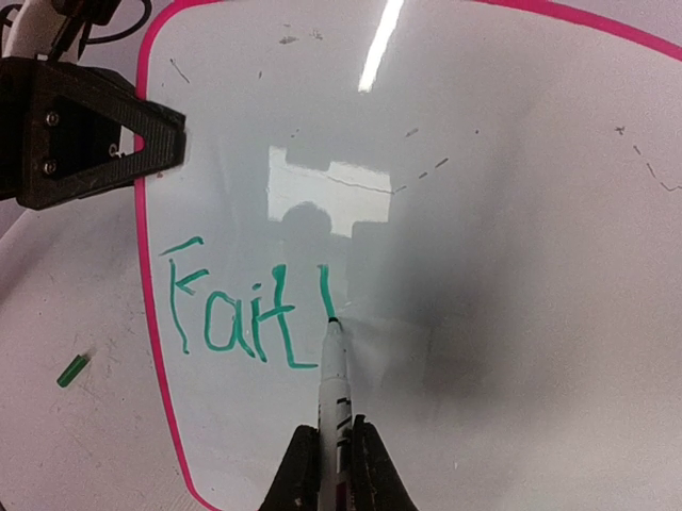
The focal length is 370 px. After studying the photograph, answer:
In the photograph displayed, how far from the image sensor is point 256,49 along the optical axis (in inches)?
4.48

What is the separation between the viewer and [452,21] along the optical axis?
98 millimetres

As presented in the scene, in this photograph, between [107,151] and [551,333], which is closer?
[551,333]

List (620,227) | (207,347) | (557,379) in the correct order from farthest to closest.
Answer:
1. (207,347)
2. (557,379)
3. (620,227)

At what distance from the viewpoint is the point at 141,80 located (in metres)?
0.125

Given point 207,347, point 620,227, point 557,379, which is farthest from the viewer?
point 207,347

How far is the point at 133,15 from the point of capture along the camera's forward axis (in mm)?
535

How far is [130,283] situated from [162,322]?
0.814ft

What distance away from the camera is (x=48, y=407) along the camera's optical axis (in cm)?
27.9

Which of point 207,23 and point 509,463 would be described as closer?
point 207,23

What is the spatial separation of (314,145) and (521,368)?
11.6 cm

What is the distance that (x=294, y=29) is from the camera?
0.359ft

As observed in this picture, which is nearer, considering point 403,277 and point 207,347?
point 403,277

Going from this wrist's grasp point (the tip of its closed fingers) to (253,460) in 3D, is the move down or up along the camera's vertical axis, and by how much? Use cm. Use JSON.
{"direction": "down", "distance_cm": 5.9}

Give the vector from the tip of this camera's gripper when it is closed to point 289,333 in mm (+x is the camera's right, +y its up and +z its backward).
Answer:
(-20, 20, -51)

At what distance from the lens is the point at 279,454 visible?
16.9 centimetres

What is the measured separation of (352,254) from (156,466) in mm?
265

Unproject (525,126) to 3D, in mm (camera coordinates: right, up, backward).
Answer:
(63, 43, -104)

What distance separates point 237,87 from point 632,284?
0.547ft

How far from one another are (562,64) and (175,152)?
0.142m

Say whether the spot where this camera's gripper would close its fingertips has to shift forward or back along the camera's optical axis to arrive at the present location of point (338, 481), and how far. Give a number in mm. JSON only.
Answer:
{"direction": "back", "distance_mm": 19}

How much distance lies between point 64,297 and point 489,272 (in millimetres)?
447

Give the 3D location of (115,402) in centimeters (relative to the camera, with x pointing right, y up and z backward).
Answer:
(-20.2, -13.6, -28.4)

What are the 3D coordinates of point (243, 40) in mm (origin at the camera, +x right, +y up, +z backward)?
(-32, 77, -114)

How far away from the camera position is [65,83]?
0.111 meters

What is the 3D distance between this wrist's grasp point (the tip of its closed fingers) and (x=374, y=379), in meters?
0.051

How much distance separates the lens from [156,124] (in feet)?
0.402
